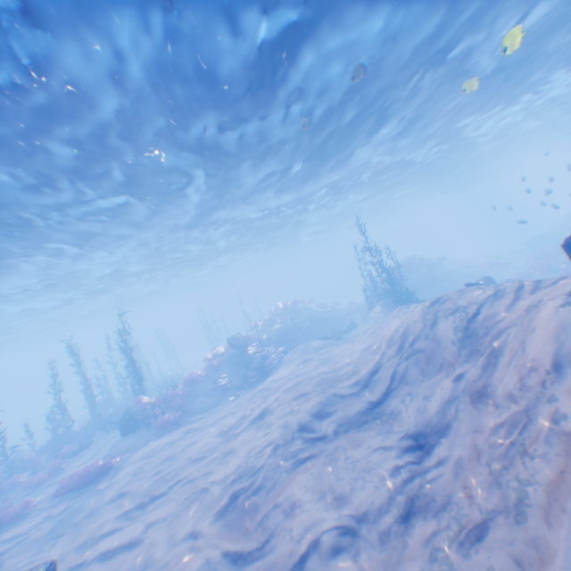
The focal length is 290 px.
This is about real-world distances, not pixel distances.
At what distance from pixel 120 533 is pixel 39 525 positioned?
5294mm

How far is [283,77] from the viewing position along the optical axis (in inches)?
419

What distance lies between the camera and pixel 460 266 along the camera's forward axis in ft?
122

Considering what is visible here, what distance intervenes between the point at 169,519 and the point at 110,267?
2243 centimetres

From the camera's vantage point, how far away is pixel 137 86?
351 inches

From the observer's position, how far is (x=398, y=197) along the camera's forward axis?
39.8m

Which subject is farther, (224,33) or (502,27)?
(502,27)

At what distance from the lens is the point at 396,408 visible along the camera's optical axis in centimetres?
826

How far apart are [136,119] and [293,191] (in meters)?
14.1

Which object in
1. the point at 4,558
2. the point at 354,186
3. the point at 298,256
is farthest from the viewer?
the point at 298,256

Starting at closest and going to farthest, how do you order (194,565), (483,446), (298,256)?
(483,446) → (194,565) → (298,256)

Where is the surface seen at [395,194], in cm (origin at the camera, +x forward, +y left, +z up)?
(3697, -1427, 1184)

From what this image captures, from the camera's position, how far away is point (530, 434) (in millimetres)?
4668

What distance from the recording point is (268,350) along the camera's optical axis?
22844mm

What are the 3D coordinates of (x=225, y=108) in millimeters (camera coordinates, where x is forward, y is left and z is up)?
(11156, 2353, 6920)

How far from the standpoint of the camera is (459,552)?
409 centimetres

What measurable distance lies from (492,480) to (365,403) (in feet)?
15.0

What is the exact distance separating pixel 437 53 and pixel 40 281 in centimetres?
2954

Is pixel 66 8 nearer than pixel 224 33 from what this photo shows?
Yes

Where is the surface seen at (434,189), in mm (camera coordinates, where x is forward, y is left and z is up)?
(43375, -22569, 14571)

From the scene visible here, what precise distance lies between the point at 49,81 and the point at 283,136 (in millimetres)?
9435

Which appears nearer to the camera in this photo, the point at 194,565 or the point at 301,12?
the point at 194,565

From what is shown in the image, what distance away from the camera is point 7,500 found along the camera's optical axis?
43.3ft
